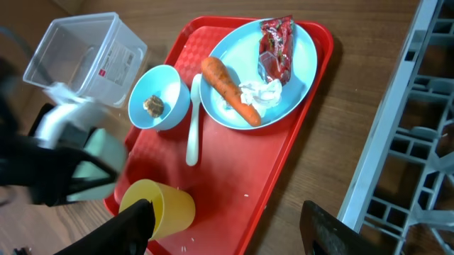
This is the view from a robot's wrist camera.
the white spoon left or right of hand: left
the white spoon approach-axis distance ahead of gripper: 0.268 m
